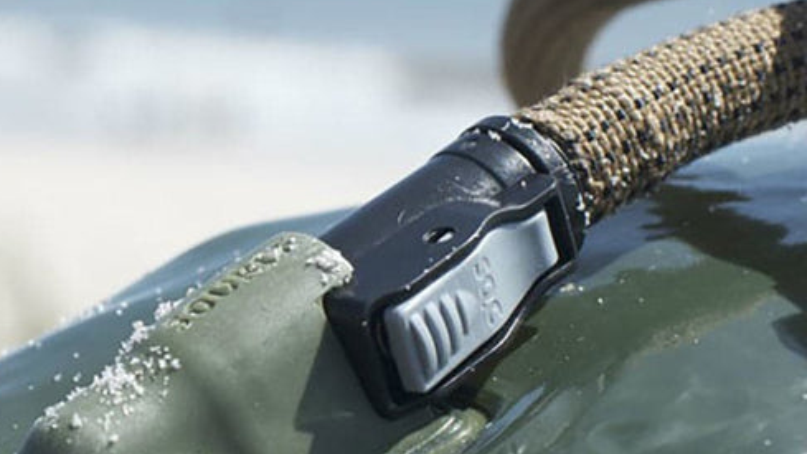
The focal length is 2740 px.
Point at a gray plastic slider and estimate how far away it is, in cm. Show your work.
Position in the image: (467, 302)
Edges: (398, 370), (550, 225)
Size in the image = sqrt((550 - 398)^2 + (370 - 225)^2) = 210 px
Real size: about 2.1 cm
Distance = focal length * real size / size in the image = 2740 * 2.1 / 210 = 27.4 cm
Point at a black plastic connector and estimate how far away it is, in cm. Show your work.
Position in the image: (453, 261)
Edges: (360, 377), (548, 139)
Size in the image = sqrt((548 - 360)^2 + (377 - 139)^2) = 303 px
Real size: about 3.1 cm
Distance = focal length * real size / size in the image = 2740 * 3.1 / 303 = 28.0 cm
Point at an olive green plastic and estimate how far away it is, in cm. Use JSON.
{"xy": [192, 436], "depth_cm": 26.9}
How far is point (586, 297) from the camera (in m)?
0.29
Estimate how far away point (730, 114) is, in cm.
30.7
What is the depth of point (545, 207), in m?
0.29
